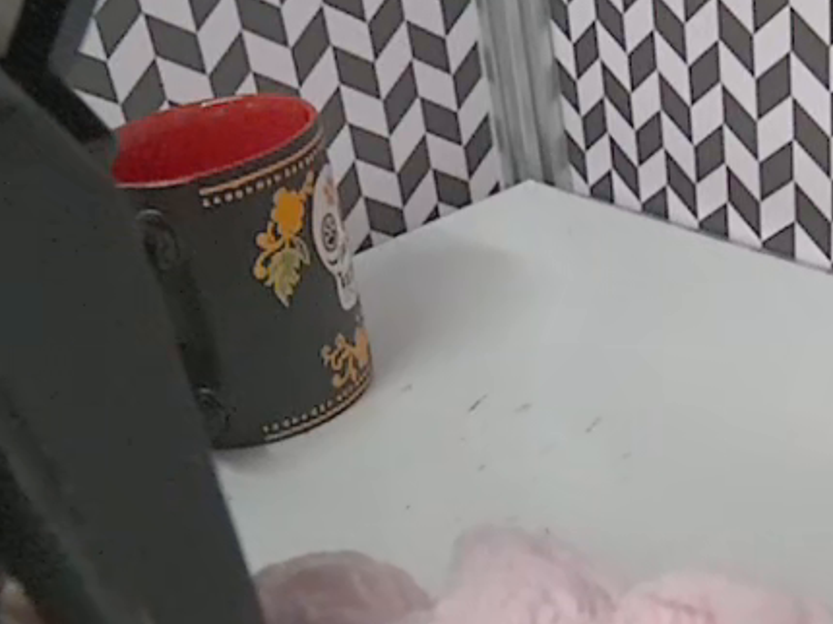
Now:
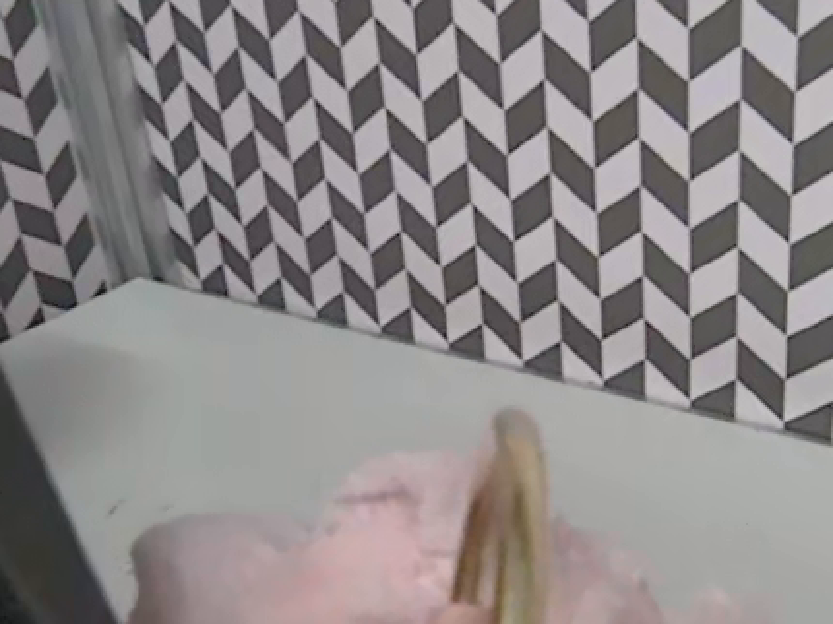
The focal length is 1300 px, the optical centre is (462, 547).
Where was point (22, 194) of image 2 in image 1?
[430, 93]
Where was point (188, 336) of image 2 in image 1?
[572, 243]
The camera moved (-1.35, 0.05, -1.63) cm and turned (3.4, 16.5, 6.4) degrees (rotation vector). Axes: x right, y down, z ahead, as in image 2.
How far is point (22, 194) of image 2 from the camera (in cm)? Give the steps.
In image 1: (430, 93)
Lens distortion: small, but non-square pixels can throw off triangulation
Estimated depth ≈ 72.8 cm
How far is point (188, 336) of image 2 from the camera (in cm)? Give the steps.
In image 1: (572, 243)
Lens distortion: small, but non-square pixels can throw off triangulation
Estimated depth ≈ 68.9 cm
